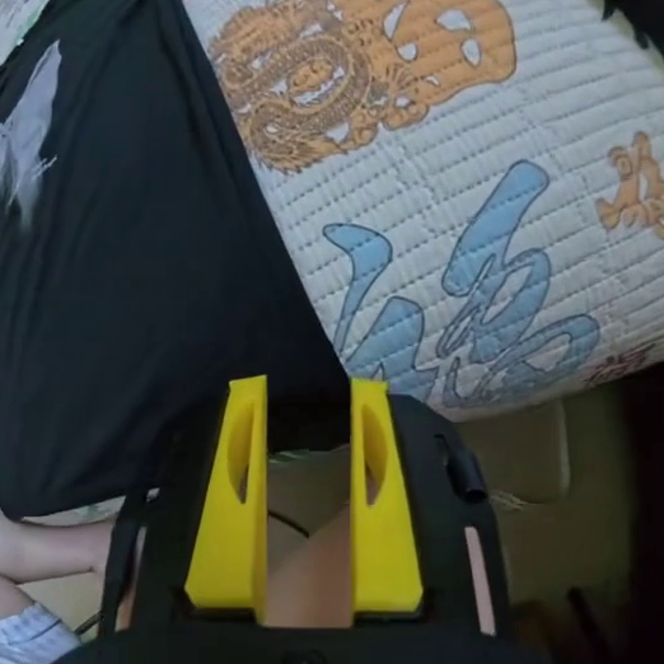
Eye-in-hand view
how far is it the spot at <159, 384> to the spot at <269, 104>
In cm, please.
I get 16.0 centimetres.
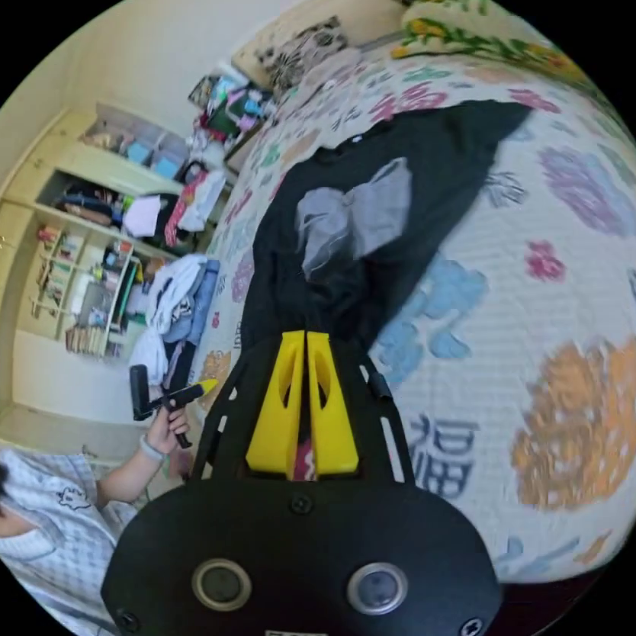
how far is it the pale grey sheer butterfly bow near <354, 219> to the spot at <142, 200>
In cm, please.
I get 165.4 centimetres.
